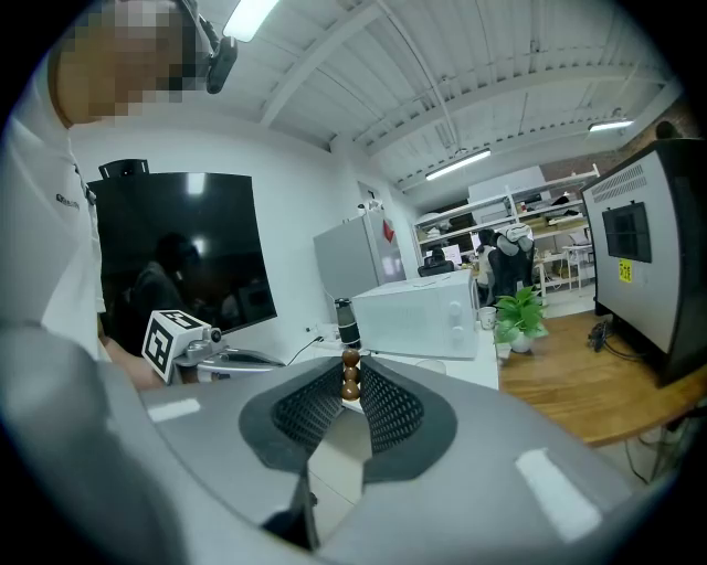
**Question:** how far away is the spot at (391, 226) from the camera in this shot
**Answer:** Looks like 1322 mm.

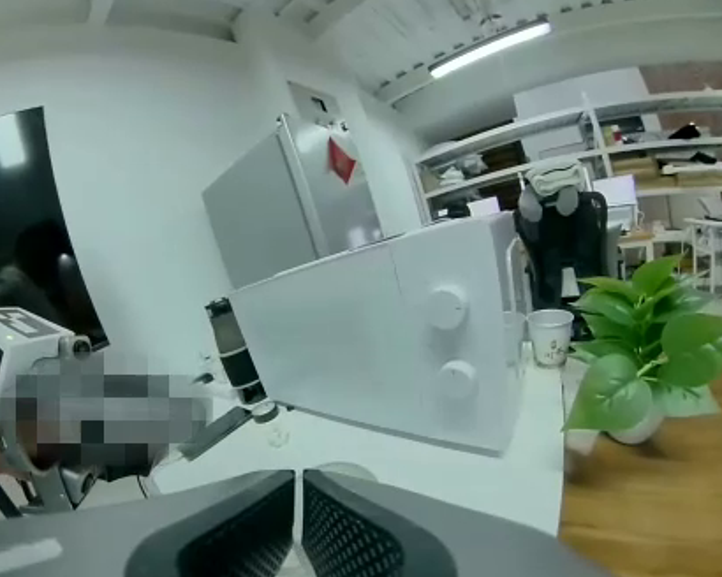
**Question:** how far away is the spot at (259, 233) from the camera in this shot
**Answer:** Looks like 969 mm.

